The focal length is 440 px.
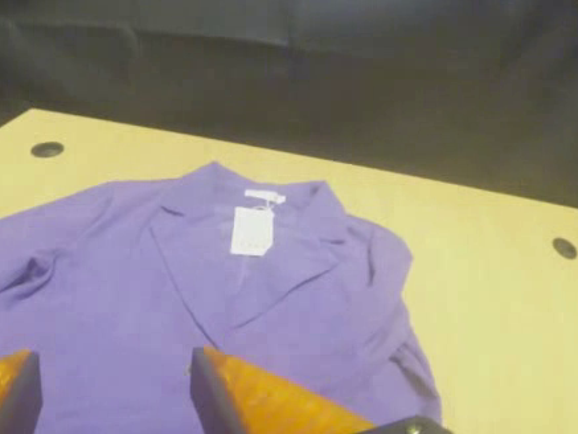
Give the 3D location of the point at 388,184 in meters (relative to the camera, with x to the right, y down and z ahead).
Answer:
(0.158, -0.051, 0.655)

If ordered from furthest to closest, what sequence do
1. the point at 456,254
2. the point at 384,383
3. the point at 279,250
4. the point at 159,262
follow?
the point at 456,254
the point at 279,250
the point at 159,262
the point at 384,383

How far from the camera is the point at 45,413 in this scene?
0.24m

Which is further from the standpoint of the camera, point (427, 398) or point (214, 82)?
point (214, 82)

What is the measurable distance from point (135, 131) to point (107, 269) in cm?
36.1

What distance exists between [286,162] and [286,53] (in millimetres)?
188

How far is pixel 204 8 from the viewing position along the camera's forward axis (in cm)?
58.5

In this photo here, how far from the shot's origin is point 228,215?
19.51 inches

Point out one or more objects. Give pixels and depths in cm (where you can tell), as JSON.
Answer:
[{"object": "wooden table", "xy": [503, 314]}, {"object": "purple garment", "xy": [119, 299], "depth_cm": 35.3}]

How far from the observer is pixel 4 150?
52.4 centimetres

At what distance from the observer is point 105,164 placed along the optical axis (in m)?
0.55

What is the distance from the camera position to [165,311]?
1.168 feet

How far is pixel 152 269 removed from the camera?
395mm

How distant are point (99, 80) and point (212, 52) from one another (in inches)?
8.81

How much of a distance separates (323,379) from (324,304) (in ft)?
0.34

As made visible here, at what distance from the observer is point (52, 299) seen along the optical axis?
32.9 centimetres

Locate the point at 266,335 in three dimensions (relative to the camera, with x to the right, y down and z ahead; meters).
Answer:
(-0.013, 0.116, 0.360)

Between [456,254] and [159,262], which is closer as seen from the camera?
[159,262]
